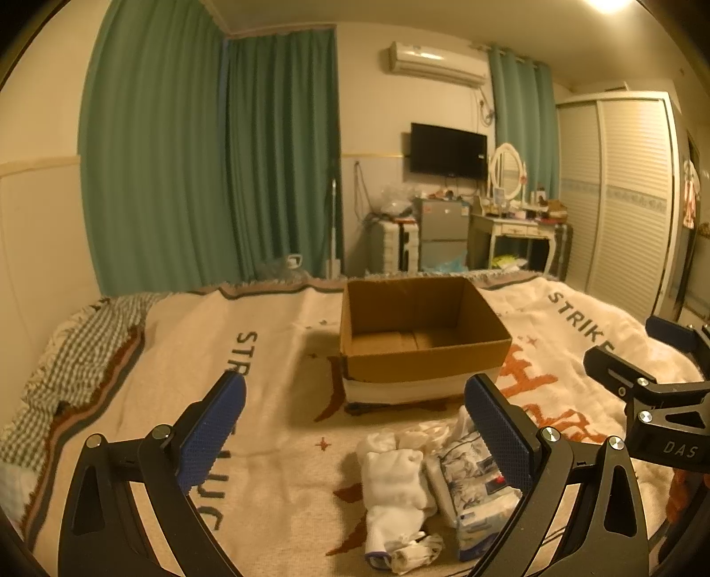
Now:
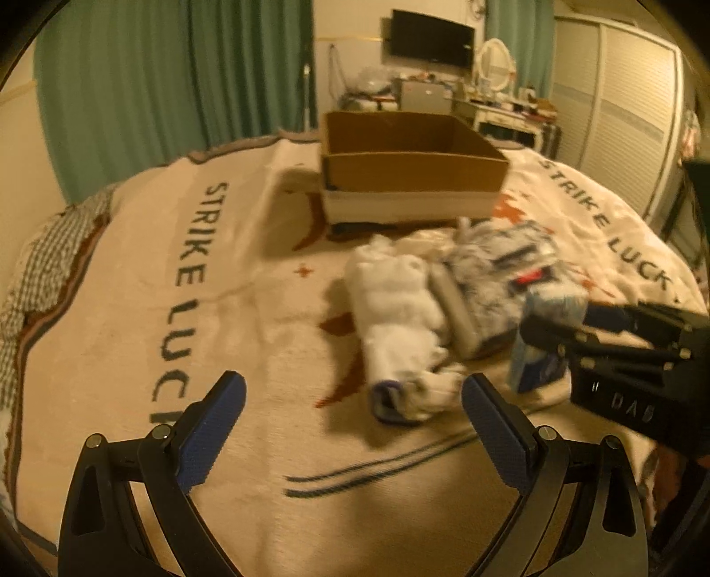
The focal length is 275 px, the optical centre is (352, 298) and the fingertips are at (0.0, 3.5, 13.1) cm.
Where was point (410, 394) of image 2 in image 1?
[394, 560]
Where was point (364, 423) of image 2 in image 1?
[362, 568]
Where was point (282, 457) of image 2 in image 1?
out of view
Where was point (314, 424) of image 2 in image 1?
[323, 566]
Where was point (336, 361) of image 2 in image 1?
[345, 522]
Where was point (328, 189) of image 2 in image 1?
[345, 378]
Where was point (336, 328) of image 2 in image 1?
[347, 496]
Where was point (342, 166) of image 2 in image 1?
[358, 362]
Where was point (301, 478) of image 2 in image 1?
out of view
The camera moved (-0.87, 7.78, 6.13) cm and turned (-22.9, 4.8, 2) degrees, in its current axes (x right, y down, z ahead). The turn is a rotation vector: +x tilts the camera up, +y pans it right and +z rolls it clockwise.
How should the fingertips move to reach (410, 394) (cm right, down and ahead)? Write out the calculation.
In image 1: (394, 560)
Lens distortion: too large to triangulate
Depth ≈ 15.1 cm
Right of the camera ≈ 3.4 cm
Down from the camera ≈ 5.7 cm
From the fingertips = (right, down, depth) - fingertips = (3.4, 5.7, 15.1) - (0.0, 3.5, 13.1) = (3.4, 2.2, 2.0) cm
If I closed now, would that point be between the fingertips? no
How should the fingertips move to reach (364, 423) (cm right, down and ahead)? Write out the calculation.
In image 1: (362, 568)
Lens distortion: too large to triangulate
Depth ≈ 17.6 cm
Right of the camera ≈ 0.9 cm
Down from the camera ≈ 8.7 cm
From the fingertips = (right, down, depth) - fingertips = (0.9, 8.7, 17.6) - (0.0, 3.5, 13.1) = (0.9, 5.2, 4.5) cm
If I closed now, would that point be between the fingertips? no
